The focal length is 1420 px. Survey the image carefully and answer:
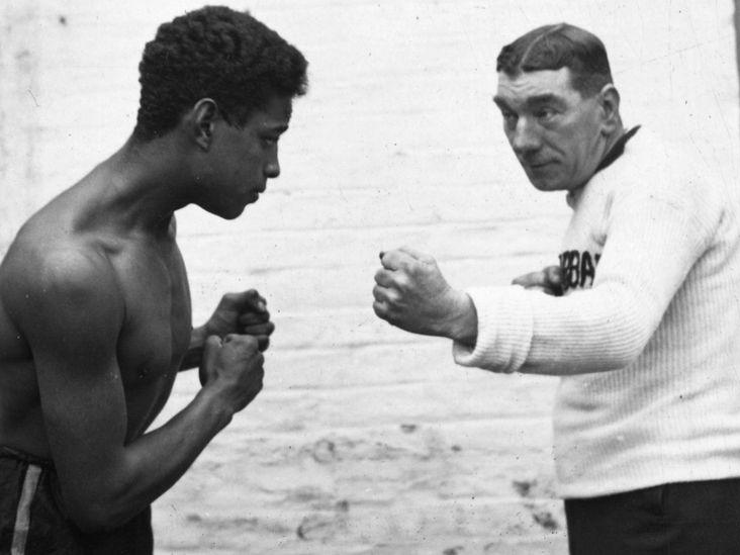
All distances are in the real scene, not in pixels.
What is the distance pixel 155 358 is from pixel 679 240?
1088mm

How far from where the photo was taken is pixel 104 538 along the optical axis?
9.82ft

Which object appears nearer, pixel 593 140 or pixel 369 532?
pixel 593 140

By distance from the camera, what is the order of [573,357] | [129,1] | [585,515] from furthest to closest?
[129,1] → [585,515] → [573,357]

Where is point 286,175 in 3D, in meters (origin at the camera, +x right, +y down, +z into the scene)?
(-0.27, -0.34, 4.67)

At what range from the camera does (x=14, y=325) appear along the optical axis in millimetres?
2812

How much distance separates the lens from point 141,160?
9.74 ft

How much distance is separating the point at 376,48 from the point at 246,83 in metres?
1.78

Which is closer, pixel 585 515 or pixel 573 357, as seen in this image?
pixel 573 357

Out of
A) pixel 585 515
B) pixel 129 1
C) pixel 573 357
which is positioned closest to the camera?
pixel 573 357

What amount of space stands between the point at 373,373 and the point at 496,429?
0.45 meters

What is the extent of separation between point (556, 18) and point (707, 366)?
2013mm

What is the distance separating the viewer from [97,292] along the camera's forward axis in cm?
273

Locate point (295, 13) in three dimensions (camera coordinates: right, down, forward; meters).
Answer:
(-0.24, -0.86, 4.66)

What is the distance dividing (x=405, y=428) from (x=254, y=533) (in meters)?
0.61

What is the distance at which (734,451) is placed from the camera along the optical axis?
300cm

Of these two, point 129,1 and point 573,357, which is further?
point 129,1

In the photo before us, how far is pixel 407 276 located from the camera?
8.40 ft

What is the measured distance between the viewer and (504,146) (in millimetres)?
4693

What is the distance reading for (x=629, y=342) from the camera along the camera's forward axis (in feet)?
8.75

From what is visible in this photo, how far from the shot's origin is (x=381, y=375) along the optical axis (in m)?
4.70

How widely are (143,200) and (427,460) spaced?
2.02 metres

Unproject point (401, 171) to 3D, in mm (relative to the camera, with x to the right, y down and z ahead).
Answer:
(105, -350, 4701)
